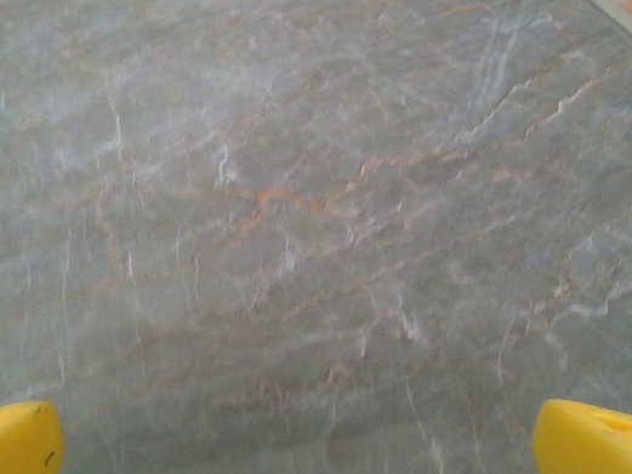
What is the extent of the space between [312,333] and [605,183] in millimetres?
137

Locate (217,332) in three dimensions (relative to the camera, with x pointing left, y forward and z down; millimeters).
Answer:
(34, 160, 33)

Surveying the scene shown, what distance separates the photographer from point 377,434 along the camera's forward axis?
139 mm

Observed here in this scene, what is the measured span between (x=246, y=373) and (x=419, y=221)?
0.089m

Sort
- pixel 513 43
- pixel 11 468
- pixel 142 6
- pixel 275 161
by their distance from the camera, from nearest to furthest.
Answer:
pixel 11 468 → pixel 275 161 → pixel 513 43 → pixel 142 6

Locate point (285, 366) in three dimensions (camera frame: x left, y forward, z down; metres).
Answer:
(0.010, 0.152, 0.042)

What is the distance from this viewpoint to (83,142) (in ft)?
0.734

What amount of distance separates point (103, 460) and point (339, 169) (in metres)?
0.140

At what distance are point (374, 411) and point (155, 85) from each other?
200 millimetres

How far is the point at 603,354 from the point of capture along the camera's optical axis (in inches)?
6.01

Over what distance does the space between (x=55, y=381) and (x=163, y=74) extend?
0.566 feet

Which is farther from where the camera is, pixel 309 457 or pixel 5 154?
pixel 5 154

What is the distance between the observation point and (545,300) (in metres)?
0.165

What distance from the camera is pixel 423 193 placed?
7.78 inches

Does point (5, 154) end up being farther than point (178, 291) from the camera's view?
Yes

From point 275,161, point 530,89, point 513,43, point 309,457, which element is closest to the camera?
point 309,457

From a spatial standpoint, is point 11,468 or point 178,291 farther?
point 178,291

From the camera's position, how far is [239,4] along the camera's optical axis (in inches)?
11.90

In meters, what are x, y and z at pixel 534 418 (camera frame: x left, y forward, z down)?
(-0.064, 0.141, 0.054)

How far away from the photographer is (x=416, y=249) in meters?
0.180

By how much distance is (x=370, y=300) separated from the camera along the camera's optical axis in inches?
6.57

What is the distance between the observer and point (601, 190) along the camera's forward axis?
196mm

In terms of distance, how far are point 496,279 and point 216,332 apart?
100 millimetres
